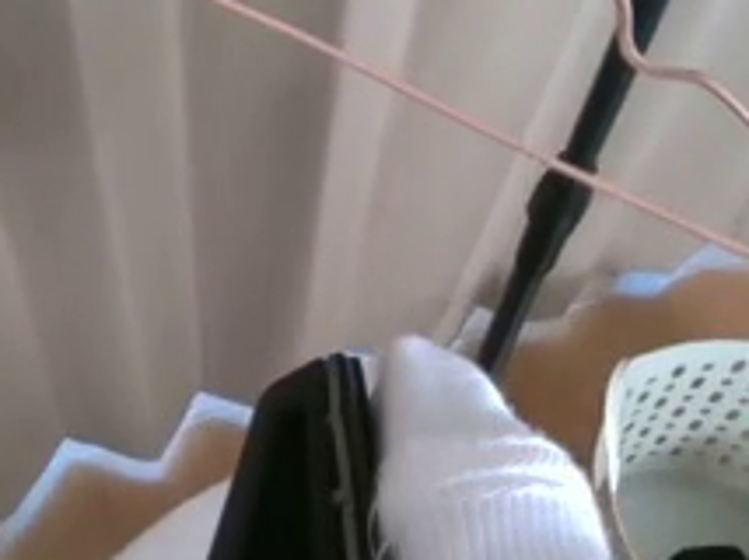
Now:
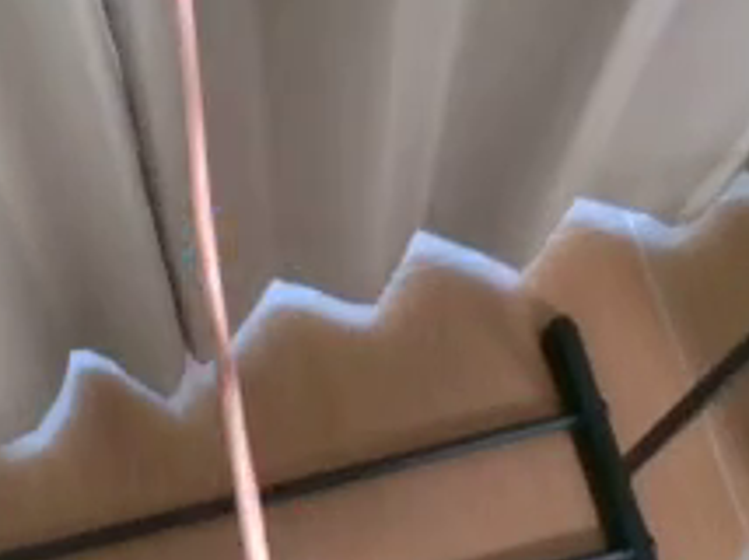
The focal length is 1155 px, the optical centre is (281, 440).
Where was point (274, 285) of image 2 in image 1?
[65, 444]
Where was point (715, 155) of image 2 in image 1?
[444, 298]
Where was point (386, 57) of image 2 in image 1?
[108, 229]
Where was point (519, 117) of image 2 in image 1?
[252, 277]
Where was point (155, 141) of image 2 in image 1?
out of view
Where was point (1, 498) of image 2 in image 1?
out of view
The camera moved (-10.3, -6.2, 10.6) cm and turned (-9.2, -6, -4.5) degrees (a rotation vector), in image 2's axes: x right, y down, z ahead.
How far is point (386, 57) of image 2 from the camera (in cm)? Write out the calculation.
In image 1: (108, 229)
Lens distortion: small
Corrected for the turn = (108, 229) rotated by (9.2, 6, 4.5) degrees = (250, 24)
Disparity in x = 250 - 386 = -136 px
Pixels from centre = 250 - 281 = -31 px
Depth = (focal length * move right - pixels from centre * move ahead) / disparity = (1155 * (-10.3) - (-31) * 10.6) / (-136) = (-11896.5 - (-328.6)) / (-136) = -11567.9 / (-136) = 85.1 cm
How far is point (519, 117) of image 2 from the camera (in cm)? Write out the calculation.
In image 1: (252, 277)
Lens distortion: small
Corrected for the turn = (252, 277) rotated by (9.2, 6, 4.5) degrees = (395, 84)
Disparity in x = 395 - 519 = -124 px
Pixels from centre = 395 - 281 = 114 px
Depth = (focal length * move right - pixels from centre * move ahead) / disparity = (1155 * (-10.3) - 114 * 10.6) / (-124) = (-11896.5 - 1208.4) / (-124) = -13104.9 / (-124) = 105.7 cm
